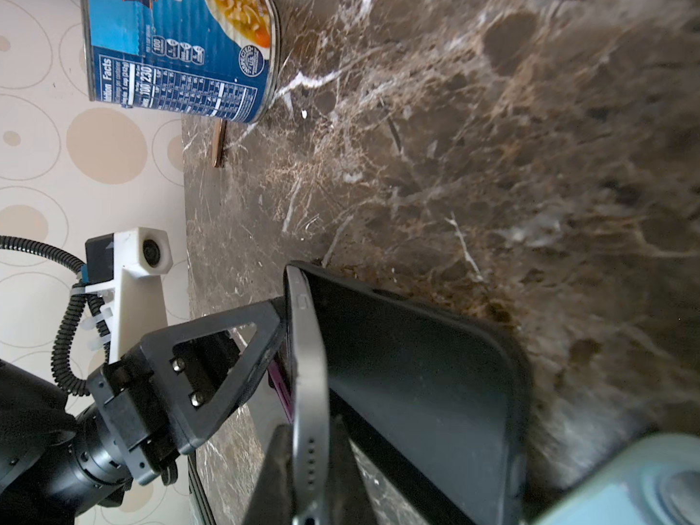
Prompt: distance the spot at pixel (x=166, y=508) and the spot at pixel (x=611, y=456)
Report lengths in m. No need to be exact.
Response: 0.75 m or so.

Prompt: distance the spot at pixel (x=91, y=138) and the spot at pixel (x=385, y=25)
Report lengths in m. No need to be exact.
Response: 0.51 m or so.

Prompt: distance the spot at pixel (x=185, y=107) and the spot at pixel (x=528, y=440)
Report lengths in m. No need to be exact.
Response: 0.25 m or so.

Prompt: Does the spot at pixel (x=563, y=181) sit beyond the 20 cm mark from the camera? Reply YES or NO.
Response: NO

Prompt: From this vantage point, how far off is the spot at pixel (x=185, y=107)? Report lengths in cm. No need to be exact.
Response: I'd say 21 cm.

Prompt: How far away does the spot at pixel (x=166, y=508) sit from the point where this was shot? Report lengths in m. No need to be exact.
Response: 0.58 m or so.

